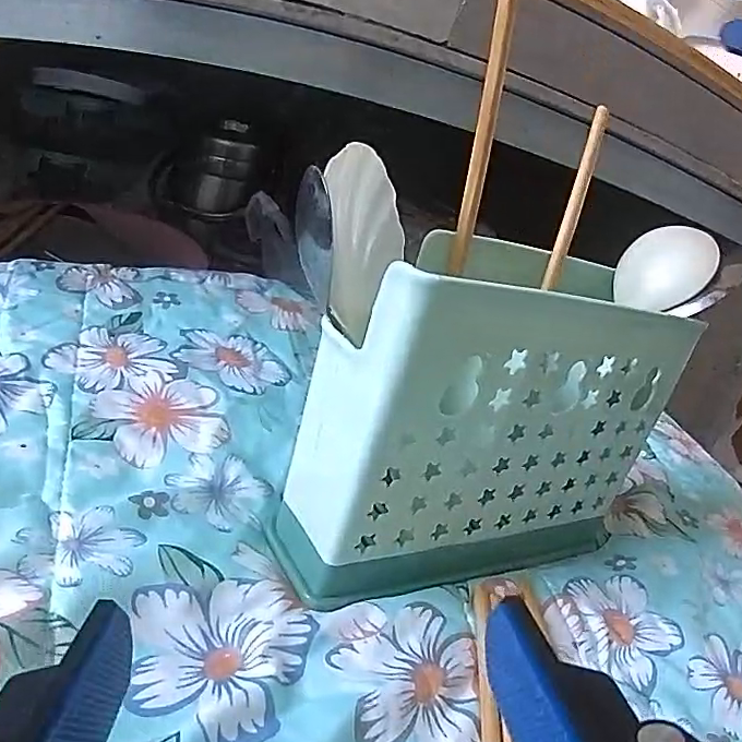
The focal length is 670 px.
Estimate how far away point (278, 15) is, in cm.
32.4
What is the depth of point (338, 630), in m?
0.253
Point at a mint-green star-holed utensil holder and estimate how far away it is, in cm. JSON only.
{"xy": [467, 442], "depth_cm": 25.1}
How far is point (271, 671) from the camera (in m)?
0.228
